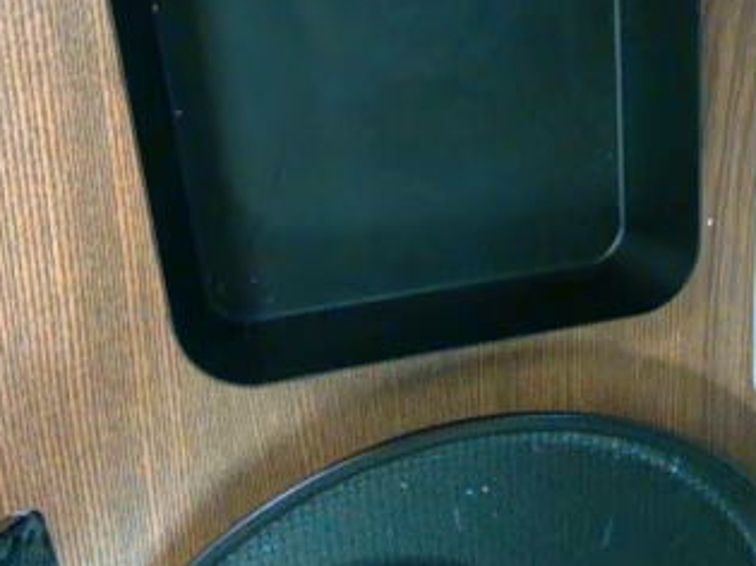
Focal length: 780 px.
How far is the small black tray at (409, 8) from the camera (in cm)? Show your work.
Physical size ≈ 20.1 cm
Opposite edges: (133, 112), (697, 112)
Apparent size = 697 − 133 = 564 px
Distance = focal length × physical size / apparent size = 780 × 20.1 / 564 = 27.8 cm
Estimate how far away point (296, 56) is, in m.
0.273
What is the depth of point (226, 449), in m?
0.304
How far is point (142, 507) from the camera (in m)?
0.300
